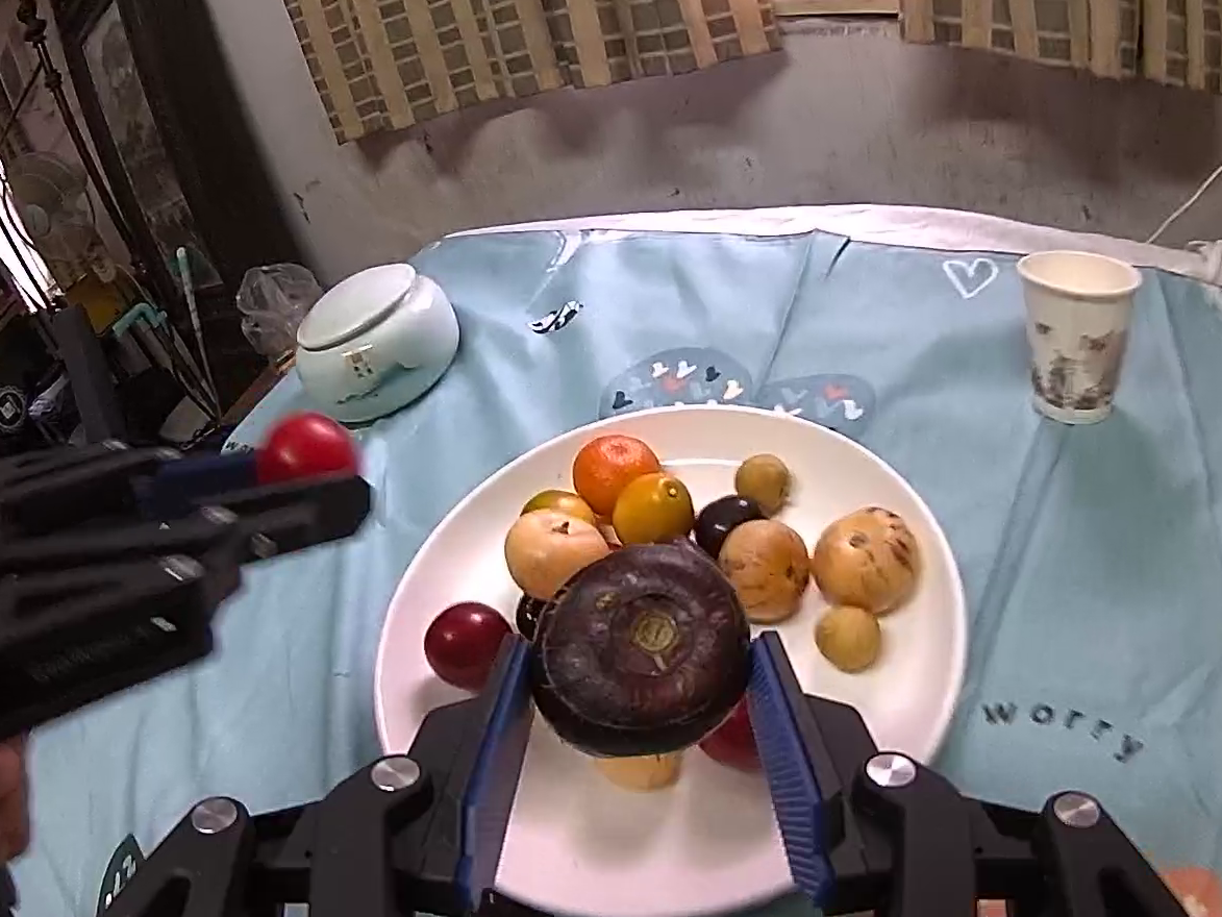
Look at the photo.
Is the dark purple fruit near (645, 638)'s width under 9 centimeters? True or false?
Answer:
true
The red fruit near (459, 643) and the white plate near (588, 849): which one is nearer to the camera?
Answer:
white plate
